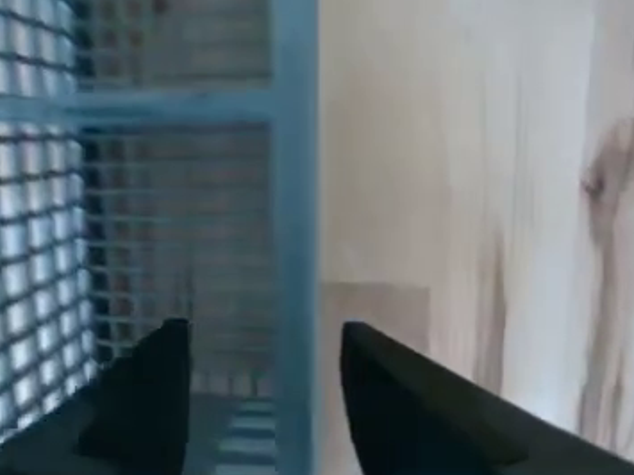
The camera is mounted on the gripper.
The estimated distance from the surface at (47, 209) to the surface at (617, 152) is 7.4 inches.
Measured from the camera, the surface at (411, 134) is 8.0 inches away.
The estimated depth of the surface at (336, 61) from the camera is 7.9 inches.
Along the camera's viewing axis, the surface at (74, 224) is 8.1 inches out.
